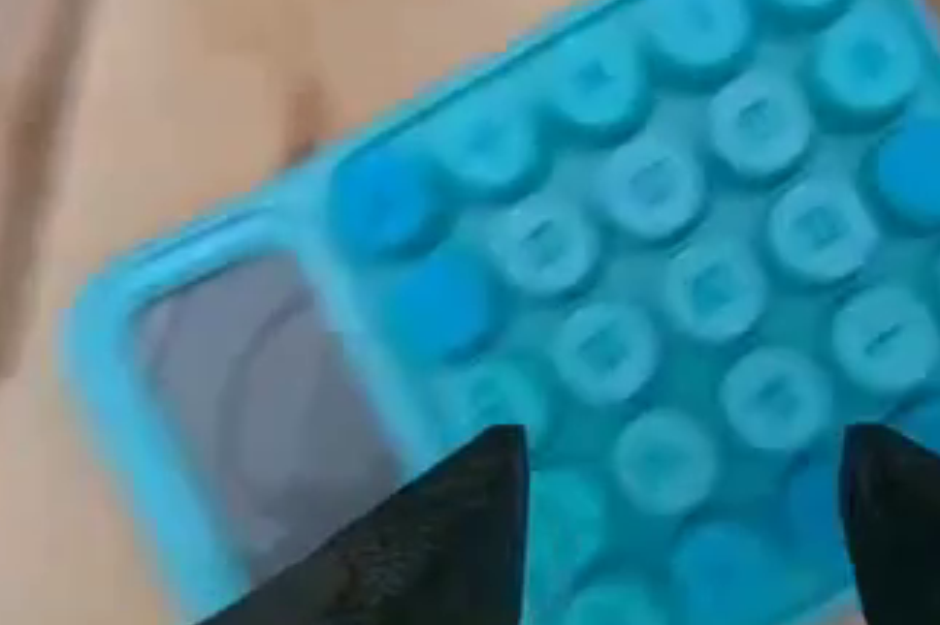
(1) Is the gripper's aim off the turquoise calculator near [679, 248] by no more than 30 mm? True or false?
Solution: True.
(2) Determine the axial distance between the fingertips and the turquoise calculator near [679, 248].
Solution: About 4.4 cm.
